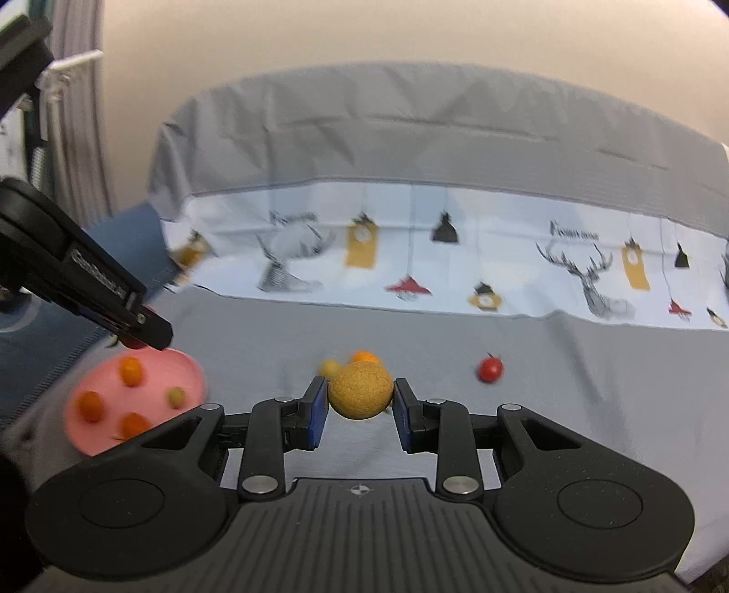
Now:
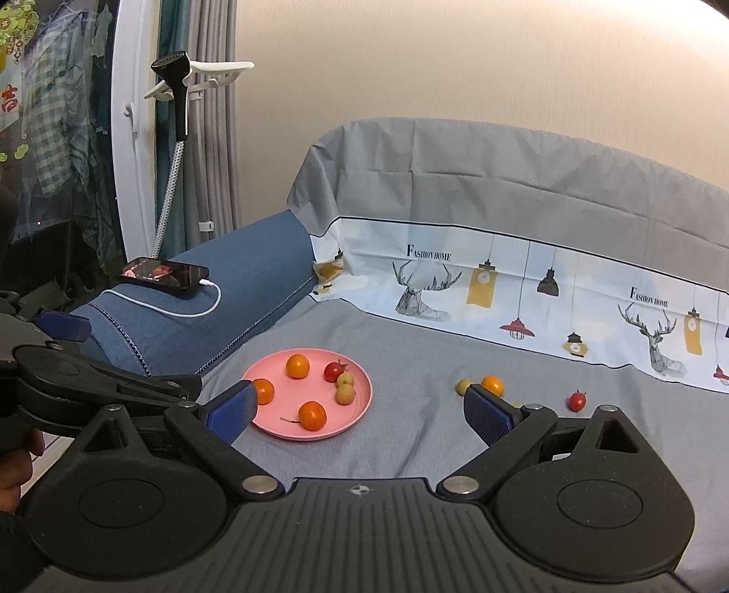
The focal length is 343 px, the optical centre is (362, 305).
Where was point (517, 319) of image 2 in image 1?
[407, 277]
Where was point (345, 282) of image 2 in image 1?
[207, 266]
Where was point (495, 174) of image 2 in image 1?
[361, 113]
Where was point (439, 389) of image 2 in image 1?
[298, 376]
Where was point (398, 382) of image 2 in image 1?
[246, 374]
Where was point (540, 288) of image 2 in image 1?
[435, 237]
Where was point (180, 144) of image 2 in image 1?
[38, 150]
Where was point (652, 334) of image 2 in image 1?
[584, 273]
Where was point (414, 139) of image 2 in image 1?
[266, 93]
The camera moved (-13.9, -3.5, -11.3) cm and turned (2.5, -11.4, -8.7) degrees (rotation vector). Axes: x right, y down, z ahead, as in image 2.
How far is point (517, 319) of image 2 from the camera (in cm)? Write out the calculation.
In image 1: (407, 277)
Lens distortion: too large to triangulate
Depth by eye ≈ 72.5 cm
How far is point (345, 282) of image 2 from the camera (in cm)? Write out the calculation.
In image 1: (207, 266)
Lens distortion: too large to triangulate
Depth by eye ≈ 86.2 cm
